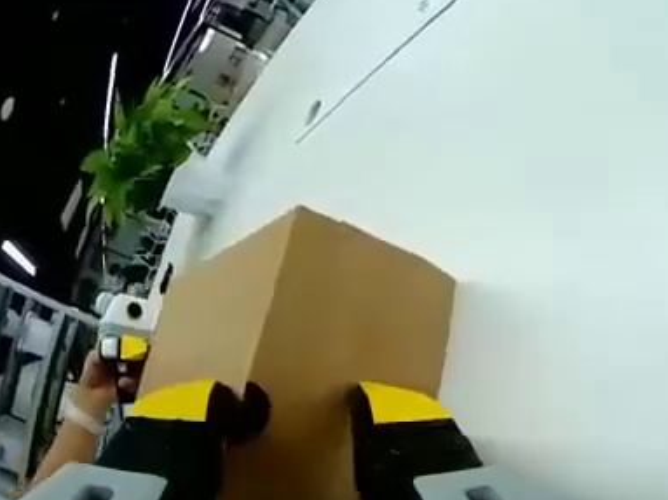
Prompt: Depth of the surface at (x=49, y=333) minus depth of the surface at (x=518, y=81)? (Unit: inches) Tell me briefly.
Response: by 63.0 inches

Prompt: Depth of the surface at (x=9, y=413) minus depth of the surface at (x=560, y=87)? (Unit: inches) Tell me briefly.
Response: by 69.3 inches

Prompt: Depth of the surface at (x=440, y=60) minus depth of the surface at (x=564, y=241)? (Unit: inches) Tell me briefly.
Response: by 4.7 inches

